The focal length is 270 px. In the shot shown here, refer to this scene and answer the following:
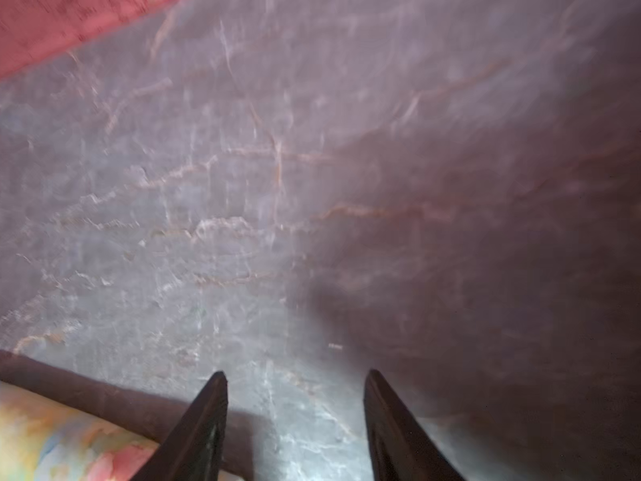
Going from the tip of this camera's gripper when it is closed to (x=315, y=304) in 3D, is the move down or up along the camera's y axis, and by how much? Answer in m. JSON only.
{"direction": "up", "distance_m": 0.020}

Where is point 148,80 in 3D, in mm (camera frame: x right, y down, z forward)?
(-134, -117, 195)

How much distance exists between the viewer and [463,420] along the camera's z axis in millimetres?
105

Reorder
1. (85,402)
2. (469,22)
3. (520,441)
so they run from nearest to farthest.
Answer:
(520,441) < (469,22) < (85,402)

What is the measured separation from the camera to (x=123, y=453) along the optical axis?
0.130 m

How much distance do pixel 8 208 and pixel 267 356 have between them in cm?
33.0

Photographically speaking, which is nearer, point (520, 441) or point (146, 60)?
point (520, 441)

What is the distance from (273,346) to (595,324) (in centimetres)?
11.9

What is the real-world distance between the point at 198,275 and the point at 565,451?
16.5cm

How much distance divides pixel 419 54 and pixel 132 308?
0.699 ft

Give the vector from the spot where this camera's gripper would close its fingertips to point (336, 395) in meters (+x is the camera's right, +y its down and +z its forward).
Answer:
(0.018, 0.014, 0.025)

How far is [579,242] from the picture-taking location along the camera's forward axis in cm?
10.1

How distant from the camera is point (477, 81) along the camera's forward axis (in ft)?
0.388

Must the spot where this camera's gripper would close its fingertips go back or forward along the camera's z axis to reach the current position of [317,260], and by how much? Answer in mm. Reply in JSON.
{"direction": "forward", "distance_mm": 36}

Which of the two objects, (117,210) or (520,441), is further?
(117,210)

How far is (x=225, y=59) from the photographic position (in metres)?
0.169

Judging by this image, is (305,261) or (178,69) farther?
(178,69)

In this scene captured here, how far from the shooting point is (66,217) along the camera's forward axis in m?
0.208

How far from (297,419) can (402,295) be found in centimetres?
7.1

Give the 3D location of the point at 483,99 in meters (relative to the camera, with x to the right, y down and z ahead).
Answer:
(0.066, -0.054, 0.117)

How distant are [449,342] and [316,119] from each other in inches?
4.43

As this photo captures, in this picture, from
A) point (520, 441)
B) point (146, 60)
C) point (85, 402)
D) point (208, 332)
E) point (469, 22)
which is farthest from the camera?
point (146, 60)

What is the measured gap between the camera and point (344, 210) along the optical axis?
13.0cm

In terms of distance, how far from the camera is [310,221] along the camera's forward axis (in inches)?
5.29

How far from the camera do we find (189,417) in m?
0.070

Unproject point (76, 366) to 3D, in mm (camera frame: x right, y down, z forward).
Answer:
(-176, 86, 179)

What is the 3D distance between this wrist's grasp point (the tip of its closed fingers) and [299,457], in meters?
0.050
